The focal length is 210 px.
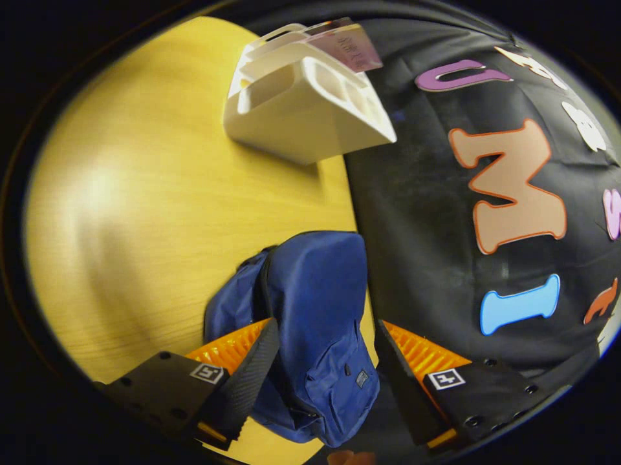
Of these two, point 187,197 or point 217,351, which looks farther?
point 187,197

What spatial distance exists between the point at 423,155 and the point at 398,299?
49.8 cm

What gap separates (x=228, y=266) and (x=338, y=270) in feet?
0.46

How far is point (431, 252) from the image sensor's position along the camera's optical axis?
49.4 cm

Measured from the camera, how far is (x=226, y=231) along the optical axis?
22.2cm

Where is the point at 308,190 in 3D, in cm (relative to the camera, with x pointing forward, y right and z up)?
(41.5, -0.6, 9.9)

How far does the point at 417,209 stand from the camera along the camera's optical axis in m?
0.52

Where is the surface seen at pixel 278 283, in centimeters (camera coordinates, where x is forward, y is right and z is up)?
(19.1, -3.2, -5.6)

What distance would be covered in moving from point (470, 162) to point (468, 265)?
32.2 cm

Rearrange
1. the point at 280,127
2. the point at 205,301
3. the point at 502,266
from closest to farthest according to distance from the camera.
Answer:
the point at 205,301 < the point at 280,127 < the point at 502,266

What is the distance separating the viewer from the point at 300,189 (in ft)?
1.28

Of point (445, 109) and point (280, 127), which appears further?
point (445, 109)

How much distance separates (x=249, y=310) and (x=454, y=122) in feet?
2.26

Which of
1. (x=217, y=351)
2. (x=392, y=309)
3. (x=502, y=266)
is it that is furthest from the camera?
(x=392, y=309)

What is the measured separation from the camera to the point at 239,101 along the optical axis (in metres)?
0.21

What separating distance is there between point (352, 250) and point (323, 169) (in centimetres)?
29.8

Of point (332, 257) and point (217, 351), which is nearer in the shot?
point (217, 351)

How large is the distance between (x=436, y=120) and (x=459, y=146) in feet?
0.40

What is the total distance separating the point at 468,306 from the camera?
41.7 centimetres

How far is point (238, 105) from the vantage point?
0.699 ft

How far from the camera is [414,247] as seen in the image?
1.726ft

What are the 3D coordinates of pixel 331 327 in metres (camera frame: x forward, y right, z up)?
(0.248, 0.025, -0.144)

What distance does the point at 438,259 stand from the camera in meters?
0.48
